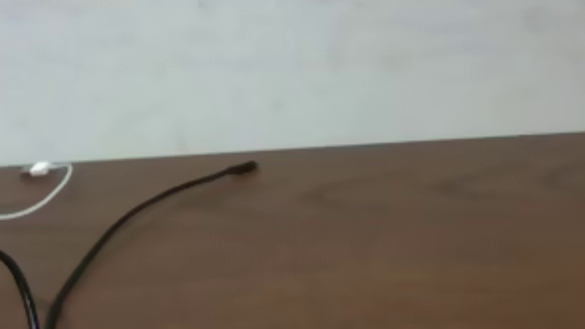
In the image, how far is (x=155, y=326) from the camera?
393mm

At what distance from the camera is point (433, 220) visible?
0.484 meters

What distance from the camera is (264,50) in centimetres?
58.5

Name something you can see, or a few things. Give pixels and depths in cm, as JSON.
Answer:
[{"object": "white wall", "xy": [389, 0], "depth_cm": 57.0}]

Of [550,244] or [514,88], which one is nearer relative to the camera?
[550,244]

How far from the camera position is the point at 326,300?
0.405 meters

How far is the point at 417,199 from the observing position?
0.519m

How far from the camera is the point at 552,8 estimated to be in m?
0.575

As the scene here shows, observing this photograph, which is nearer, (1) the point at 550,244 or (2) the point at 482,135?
(1) the point at 550,244

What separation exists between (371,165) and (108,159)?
23.9 cm

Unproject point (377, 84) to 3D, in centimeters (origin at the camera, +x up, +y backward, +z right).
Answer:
(7.3, -59.8, 8.0)

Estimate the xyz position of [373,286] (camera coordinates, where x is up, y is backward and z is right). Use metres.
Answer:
(-0.080, -0.414, 0.053)

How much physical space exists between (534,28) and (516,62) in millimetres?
34

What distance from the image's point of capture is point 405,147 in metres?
0.611

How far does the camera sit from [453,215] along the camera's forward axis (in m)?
0.491

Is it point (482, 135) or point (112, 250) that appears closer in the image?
point (112, 250)

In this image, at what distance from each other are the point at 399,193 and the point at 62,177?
289 mm

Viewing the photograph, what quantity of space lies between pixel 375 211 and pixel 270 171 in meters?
0.118
